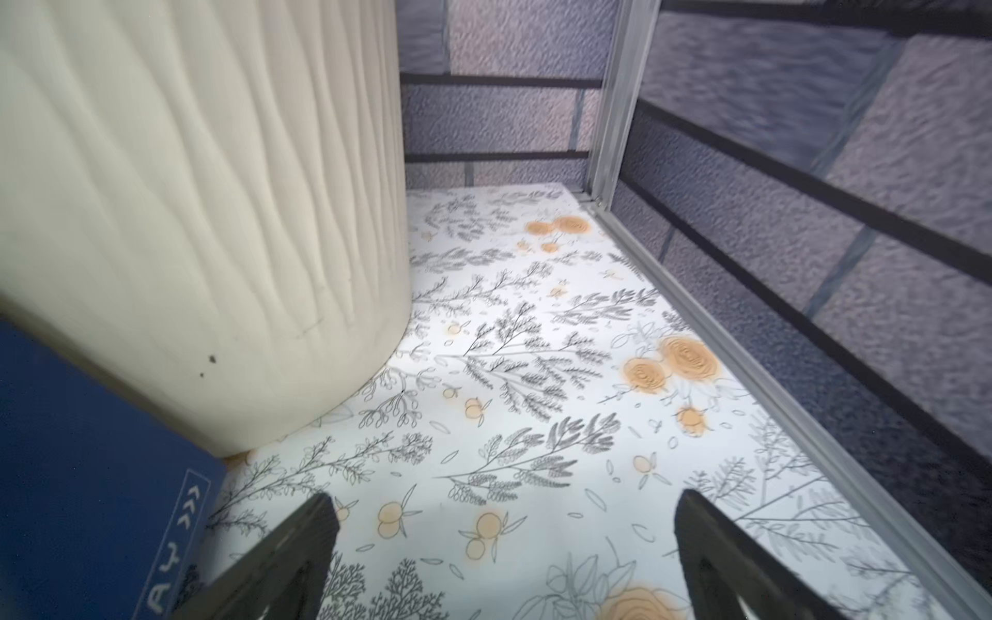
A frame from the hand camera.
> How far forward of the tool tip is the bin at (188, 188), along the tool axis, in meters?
0.050 m.
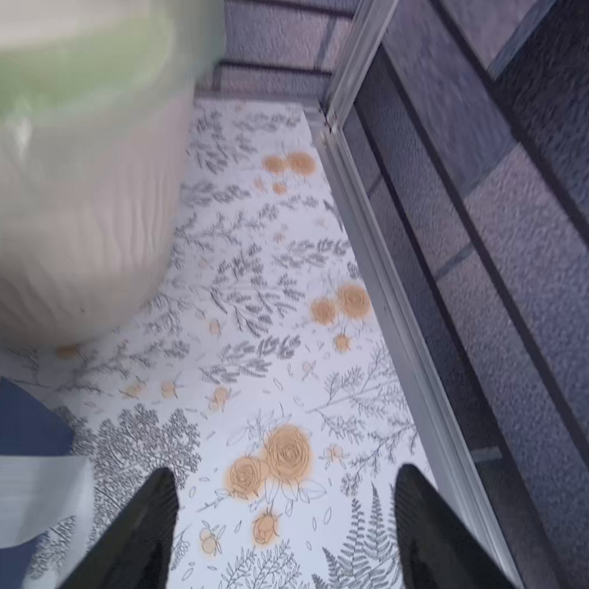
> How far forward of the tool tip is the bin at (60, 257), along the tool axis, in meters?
0.137 m.
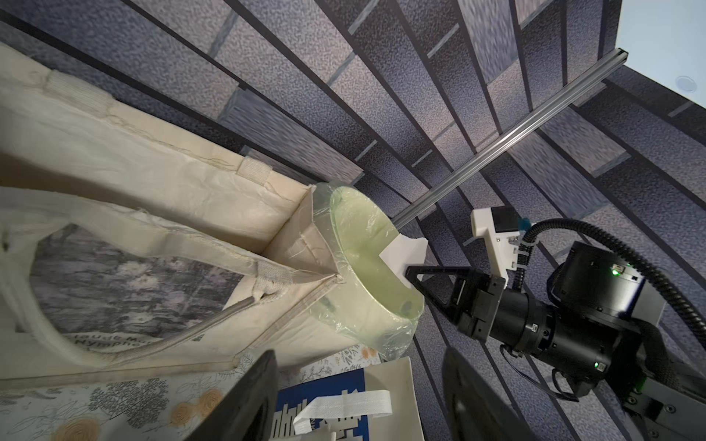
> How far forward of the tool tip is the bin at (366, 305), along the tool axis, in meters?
0.197 m.
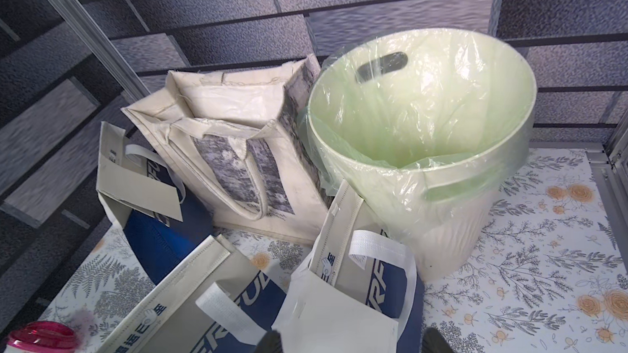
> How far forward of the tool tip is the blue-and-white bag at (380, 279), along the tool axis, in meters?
0.181 m.
